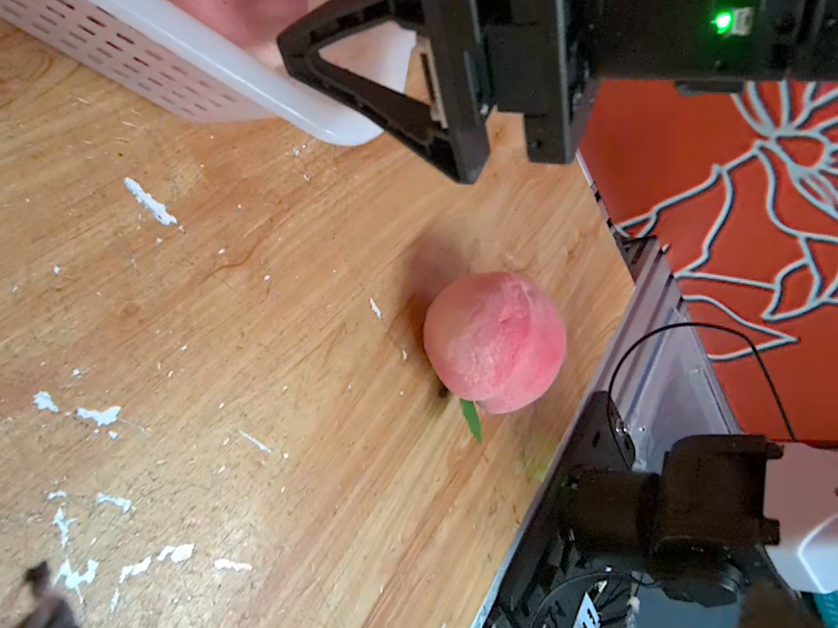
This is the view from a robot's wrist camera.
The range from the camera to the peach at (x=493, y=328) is 14.1 inches.
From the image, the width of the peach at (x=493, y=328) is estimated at 3.3 inches.
